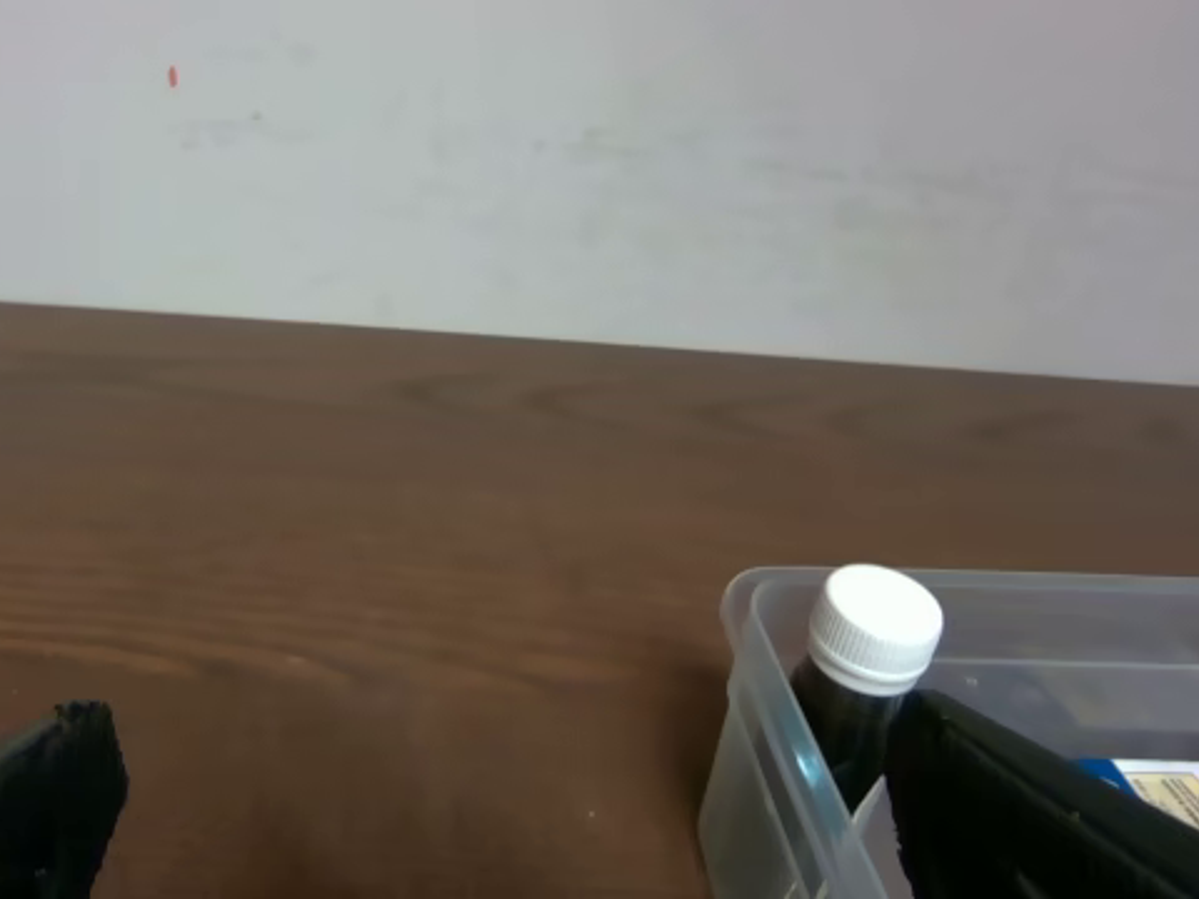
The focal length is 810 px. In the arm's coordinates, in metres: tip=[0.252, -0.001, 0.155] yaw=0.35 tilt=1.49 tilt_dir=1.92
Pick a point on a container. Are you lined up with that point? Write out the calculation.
Container: pixel (1120, 665)
Spot straight below the gripper: below the picture
Gap right in the picture ≈ 0.224 m
Gap up in the picture ≈ 0.132 m
Picture right, in the arm's axes = (cos(yaw), sin(yaw)) = (cos(0.35), sin(0.35)) = (0.939, 0.343)
Picture up, in the arm's axes = (-sin(yaw), cos(yaw)) = (-0.343, 0.939)
Move = gap right * picture right + gap up * picture up = 0.224 * (0.939, 0.343) + 0.132 * (-0.343, 0.939) = (0.165, 0.201) m
Target = tip + move = (0.252, -0.001) + (0.165, 0.201) = (0.417, 0.200) m
Distance to move = sqrt(0.165^2 + 0.201^2) = 0.260 m
Lined up (within 0.02 m)? 0.260 >= 0.02, so no
